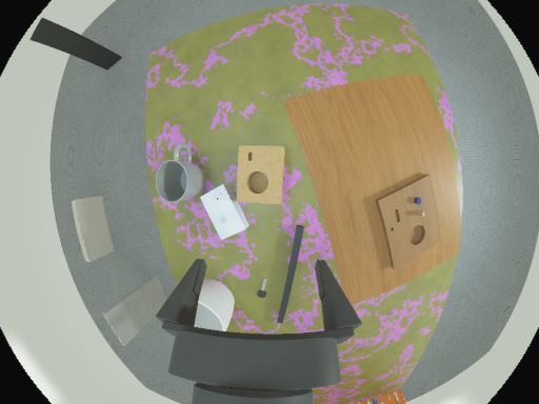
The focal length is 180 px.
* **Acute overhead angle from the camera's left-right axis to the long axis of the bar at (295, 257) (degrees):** 82
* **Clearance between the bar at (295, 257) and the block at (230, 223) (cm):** 8.9
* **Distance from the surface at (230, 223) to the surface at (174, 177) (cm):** 15.2
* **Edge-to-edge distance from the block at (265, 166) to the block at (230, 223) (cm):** 1.4
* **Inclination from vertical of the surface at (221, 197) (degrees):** 89
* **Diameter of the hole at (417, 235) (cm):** 4.4
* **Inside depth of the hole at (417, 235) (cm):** 1.3
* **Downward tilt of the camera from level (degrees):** 79
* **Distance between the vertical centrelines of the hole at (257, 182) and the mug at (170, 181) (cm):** 14.7
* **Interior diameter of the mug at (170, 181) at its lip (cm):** 7.0
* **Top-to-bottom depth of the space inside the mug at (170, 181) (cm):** 7.2
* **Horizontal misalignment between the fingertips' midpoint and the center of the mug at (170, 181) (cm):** 19.2
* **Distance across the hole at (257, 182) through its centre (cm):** 3.6
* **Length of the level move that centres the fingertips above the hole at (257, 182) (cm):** 6.5
